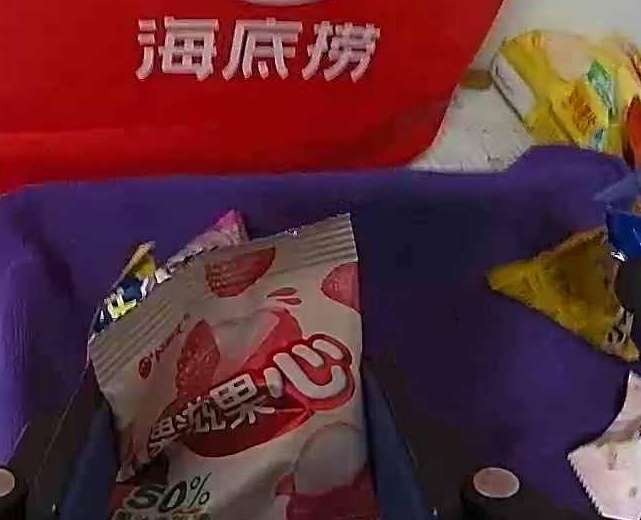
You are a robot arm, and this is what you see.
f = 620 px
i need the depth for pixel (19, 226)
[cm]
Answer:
21 cm
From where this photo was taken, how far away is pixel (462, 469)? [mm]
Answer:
84 mm
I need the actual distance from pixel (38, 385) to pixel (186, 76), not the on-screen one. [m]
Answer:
0.13 m
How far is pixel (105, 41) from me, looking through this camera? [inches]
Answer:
8 in
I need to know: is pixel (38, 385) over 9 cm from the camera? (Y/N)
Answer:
Y
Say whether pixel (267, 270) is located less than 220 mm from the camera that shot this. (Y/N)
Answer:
Y
